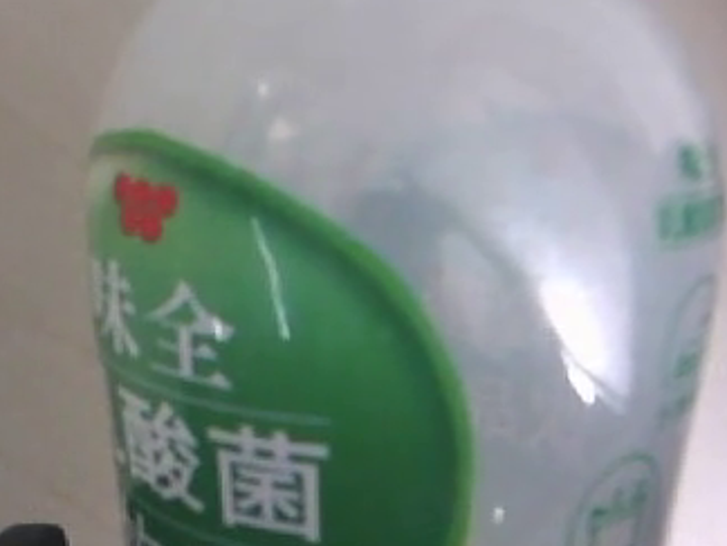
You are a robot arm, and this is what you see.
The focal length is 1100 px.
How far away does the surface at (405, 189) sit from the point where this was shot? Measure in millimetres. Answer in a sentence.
From the lens, the surface at (405, 189) is about 85 millimeters away.
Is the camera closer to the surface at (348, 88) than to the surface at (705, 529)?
Yes.
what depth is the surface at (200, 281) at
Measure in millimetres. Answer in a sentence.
The camera sees the surface at (200, 281) at a depth of 89 millimeters.
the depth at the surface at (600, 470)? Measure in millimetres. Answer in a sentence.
In camera coordinates, the surface at (600, 470) has a depth of 92 millimeters.
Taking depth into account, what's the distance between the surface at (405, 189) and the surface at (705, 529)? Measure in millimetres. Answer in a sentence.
The direct distance between the surface at (405, 189) and the surface at (705, 529) works out to 111 millimeters.
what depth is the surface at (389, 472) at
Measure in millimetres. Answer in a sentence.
Seen from the camera, the surface at (389, 472) lies at a depth of 88 millimeters.
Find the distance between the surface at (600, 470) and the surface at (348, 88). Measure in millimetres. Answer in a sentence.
Measured in 3D, the distance from the surface at (600, 470) to the surface at (348, 88) is 38 millimeters.
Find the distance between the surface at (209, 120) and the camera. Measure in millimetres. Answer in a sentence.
The camera sees the surface at (209, 120) at a depth of 88 millimeters.
